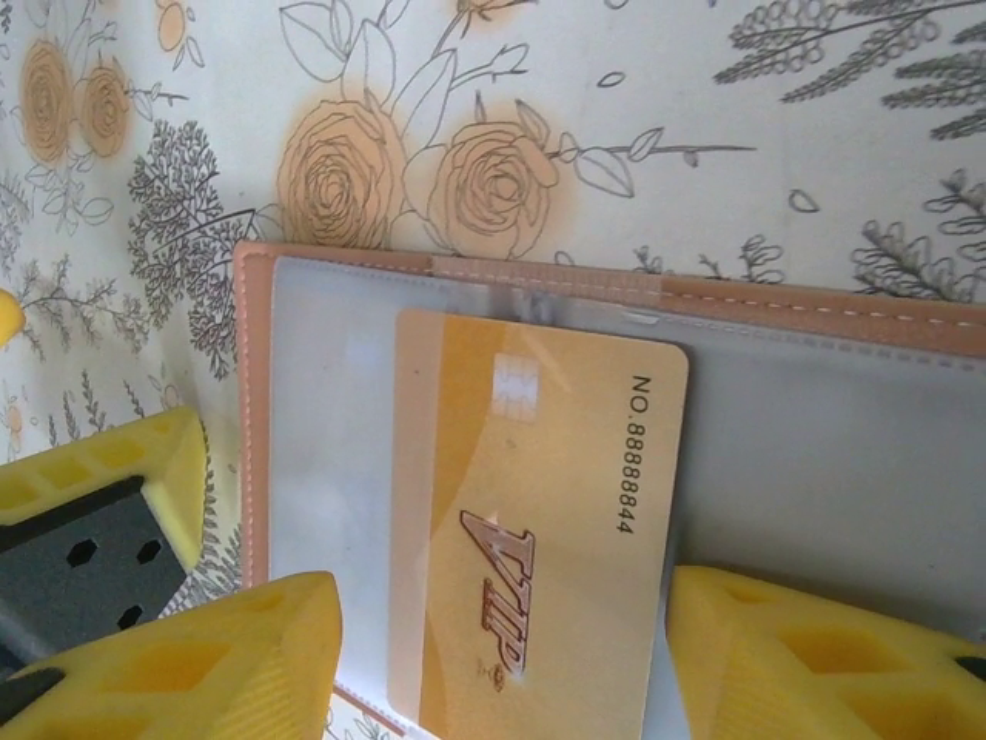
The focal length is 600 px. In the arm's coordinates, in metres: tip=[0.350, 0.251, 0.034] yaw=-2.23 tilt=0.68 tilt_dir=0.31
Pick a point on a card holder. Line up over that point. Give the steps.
Card holder: at (834, 449)
Going straight down, the gripper lands at: (542, 572)
Offset right in the picture ~ 0.044 m
Offset up in the picture ~ 0.025 m
Picture right, in the arm's axes = (cos(yaw), sin(yaw)) = (cos(-2.23), sin(-2.23)) = (-0.612, -0.790)
Picture up, in the arm's axes = (-sin(yaw), cos(yaw)) = (0.790, -0.612)
Move = offset right * picture right + offset up * picture up = 0.044 * (-0.612, -0.790) + 0.025 * (0.790, -0.612) = (-0.007, -0.050) m
Goal = tip + move = (0.350, 0.251) + (-0.007, -0.050) = (0.343, 0.201) m
Length of the move = sqrt((-0.007)**2 + (-0.050)**2) = 0.050 m
Lined up before moving (within 0.02 m)? 0.050 >= 0.02, so no
